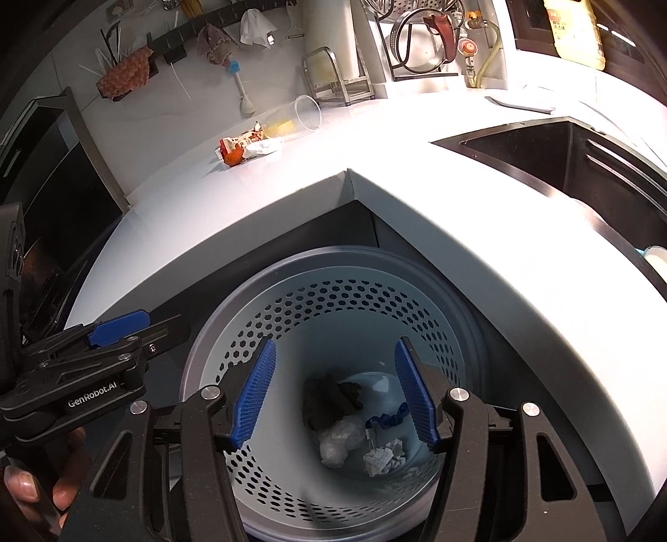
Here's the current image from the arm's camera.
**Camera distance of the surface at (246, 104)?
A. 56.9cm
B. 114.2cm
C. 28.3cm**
A

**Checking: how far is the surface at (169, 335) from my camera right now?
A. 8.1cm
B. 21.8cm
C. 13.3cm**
C

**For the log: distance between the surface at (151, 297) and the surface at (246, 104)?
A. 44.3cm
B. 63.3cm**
B

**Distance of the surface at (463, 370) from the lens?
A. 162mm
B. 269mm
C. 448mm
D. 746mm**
A

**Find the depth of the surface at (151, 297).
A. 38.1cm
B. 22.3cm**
B

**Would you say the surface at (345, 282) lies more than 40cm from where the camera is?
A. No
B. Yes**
A

